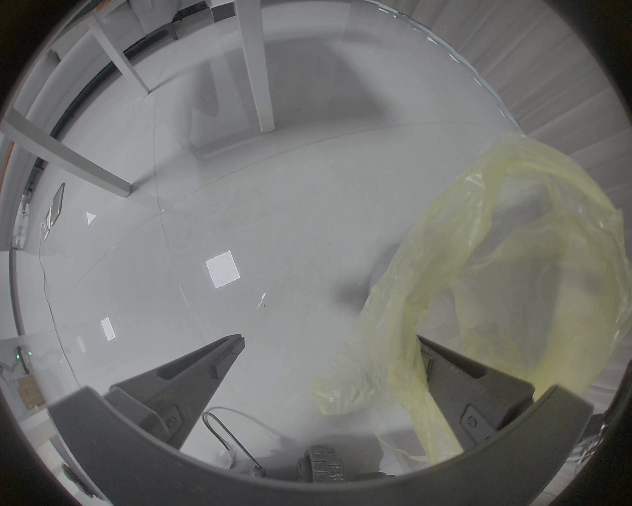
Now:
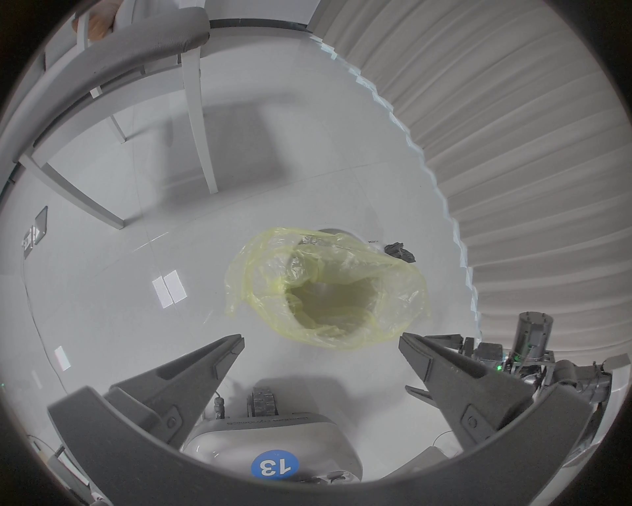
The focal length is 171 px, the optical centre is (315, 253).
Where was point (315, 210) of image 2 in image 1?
[433, 172]
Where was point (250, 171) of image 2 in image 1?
[327, 104]
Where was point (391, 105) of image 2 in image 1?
[473, 64]
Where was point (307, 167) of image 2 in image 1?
[411, 111]
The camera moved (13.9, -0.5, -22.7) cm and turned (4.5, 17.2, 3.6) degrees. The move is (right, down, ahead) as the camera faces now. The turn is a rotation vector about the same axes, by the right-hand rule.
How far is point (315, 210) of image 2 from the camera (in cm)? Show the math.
Match in image 1: (433, 172)
Lens distortion: too large to triangulate
Depth ≈ 59.7 cm
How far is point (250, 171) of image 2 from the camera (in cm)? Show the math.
Match in image 1: (327, 104)
Lens distortion: too large to triangulate
Depth ≈ 52.7 cm
